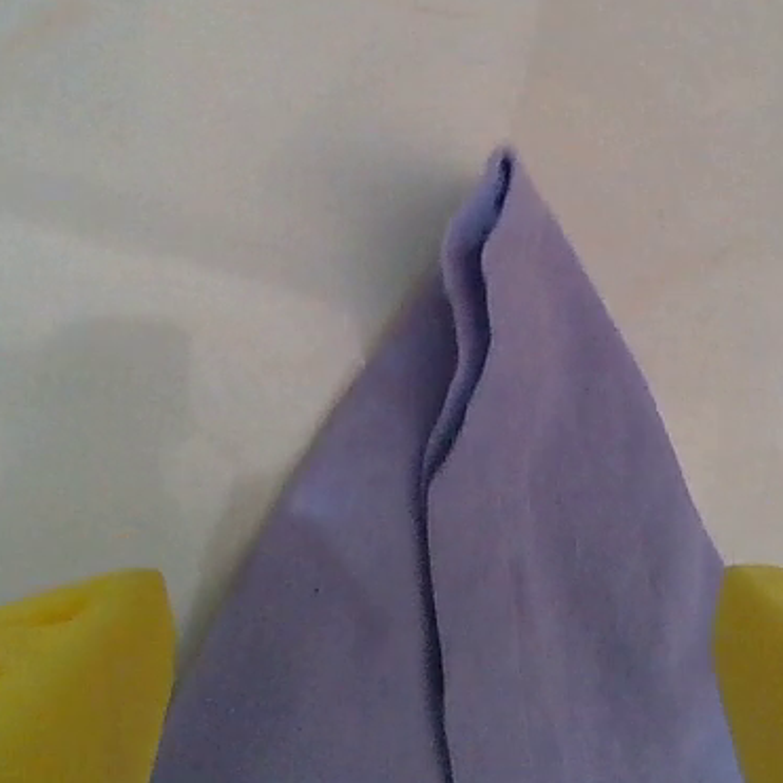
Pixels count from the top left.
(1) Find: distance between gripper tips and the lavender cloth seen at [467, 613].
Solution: 6.1 centimeters.
